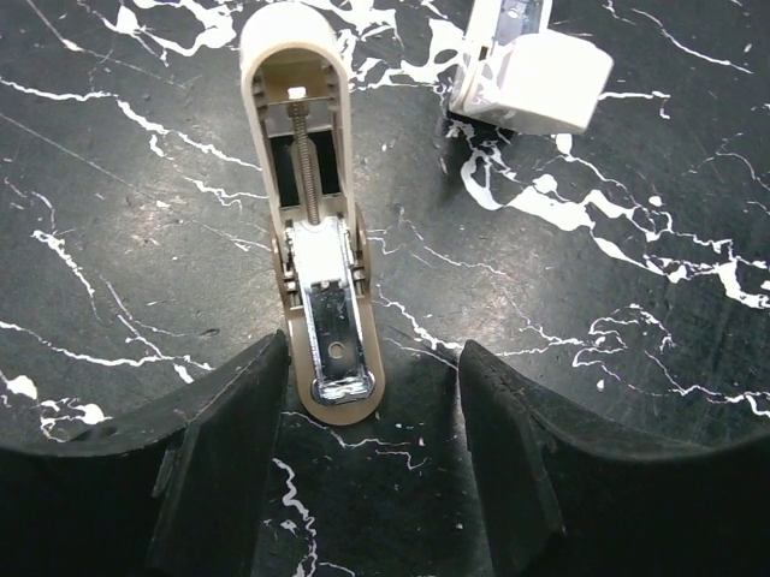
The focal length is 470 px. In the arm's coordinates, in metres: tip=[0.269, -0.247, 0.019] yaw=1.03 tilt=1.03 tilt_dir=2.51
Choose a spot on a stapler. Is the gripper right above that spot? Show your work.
Stapler: at (319, 253)
Where the gripper would land: (370, 351)
Gap right in the image ≈ -0.016 m
Gap up in the image ≈ 0.027 m
Image right, in the arm's axes = (cos(yaw), sin(yaw)) = (cos(1.03), sin(1.03)) = (0.515, 0.857)
Image up, in the arm's axes = (-sin(yaw), cos(yaw)) = (-0.857, 0.515)
Move = gap right * image right + gap up * image up = -0.016 * (0.515, 0.857) + 0.027 * (-0.857, 0.515) = (-0.031, 0.000) m
Target = tip + move = (0.269, -0.247) + (-0.031, 0.000) = (0.238, -0.247) m
Distance to move = sqrt((-0.031)^2 + 0.000^2) = 0.031 m
Lined up (within 0.02 m)? 0.031 >= 0.02, so no
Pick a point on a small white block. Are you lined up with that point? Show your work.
Small white block: at (529, 72)
Where the gripper would land: (370, 351)
Gap right in the image ≈ 0.026 m
Gap up in the image ≈ 0.058 m
Image right, in the arm's axes = (cos(yaw), sin(yaw)) = (cos(1.03), sin(1.03)) = (0.515, 0.857)
Image up, in the arm's axes = (-sin(yaw), cos(yaw)) = (-0.857, 0.515)
Move = gap right * image right + gap up * image up = 0.026 * (0.515, 0.857) + 0.058 * (-0.857, 0.515) = (-0.036, 0.052) m
Target = tip + move = (0.269, -0.247) + (-0.036, 0.052) = (0.233, -0.195) m
Distance to move = sqrt((-0.036)^2 + 0.052^2) = 0.063 m
Lined up (within 0.02 m)? 0.063 >= 0.02, so no
